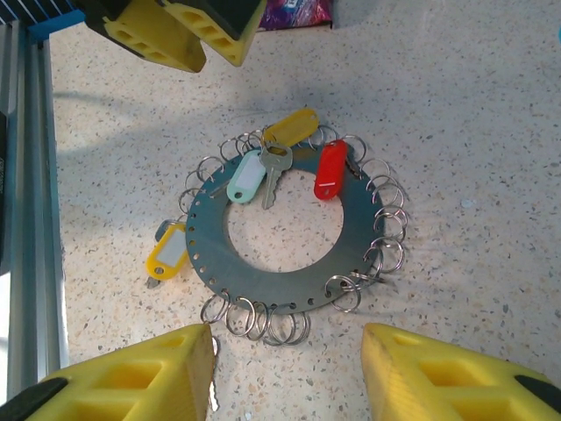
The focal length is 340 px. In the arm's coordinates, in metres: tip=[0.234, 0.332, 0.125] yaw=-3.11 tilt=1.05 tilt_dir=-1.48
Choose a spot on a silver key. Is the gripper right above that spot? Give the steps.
Silver key: at (275, 164)
Going straight down, the gripper lands at: (311, 390)
Offset right in the image ≈ -0.019 m
Offset up in the image ≈ 0.155 m
Image right, in the arm's axes = (cos(yaw), sin(yaw)) = (cos(-3.11), sin(-3.11)) = (-1.000, -0.032)
Image up, in the arm's axes = (-sin(yaw), cos(yaw)) = (0.032, -1.000)
Move = offset right × image right + offset up × image up = -0.019 × (-1.000, -0.032) + 0.155 × (0.032, -1.000) = (0.024, -0.154) m
Goal = tip + move = (0.234, 0.332) + (0.024, -0.154) = (0.258, 0.178) m
Length of the move = √(0.024² + (-0.154)²) = 0.156 m
Lined up (within 0.02 m)? 0.156 ≥ 0.02, so no
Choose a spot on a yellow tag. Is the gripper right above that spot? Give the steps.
Yellow tag: at (164, 262)
Going straight down, the gripper lands at: (311, 390)
Offset right in the image ≈ -0.093 m
Offset up in the image ≈ 0.077 m
Image right, in the arm's axes = (cos(yaw), sin(yaw)) = (cos(-3.11), sin(-3.11)) = (-1.000, -0.032)
Image up, in the arm's axes = (-sin(yaw), cos(yaw)) = (0.032, -1.000)
Move = offset right × image right + offset up × image up = -0.093 × (-1.000, -0.032) + 0.077 × (0.032, -1.000) = (0.095, -0.074) m
Goal = tip + move = (0.234, 0.332) + (0.095, -0.074) = (0.329, 0.258) m
Length of the move = √(0.095² + (-0.074)²) = 0.120 m
Lined up (within 0.02 m)? 0.120 ≥ 0.02, so no
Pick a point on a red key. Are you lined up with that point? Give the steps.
Red key: at (328, 186)
Going straight down, the gripper lands at: (311, 390)
Offset right in the image ≈ 0.019 m
Offset up in the image ≈ 0.126 m
Image right, in the arm's axes = (cos(yaw), sin(yaw)) = (cos(-3.11), sin(-3.11)) = (-1.000, -0.032)
Image up, in the arm's axes = (-sin(yaw), cos(yaw)) = (0.032, -1.000)
Move = offset right × image right + offset up × image up = 0.019 × (-1.000, -0.032) + 0.126 × (0.032, -1.000) = (-0.015, -0.127) m
Goal = tip + move = (0.234, 0.332) + (-0.015, -0.127) = (0.219, 0.205) m
Length of the move = √((-0.015)² + (-0.127)²) = 0.128 m
Lined up (within 0.02 m)? 0.128 ≥ 0.02, so no
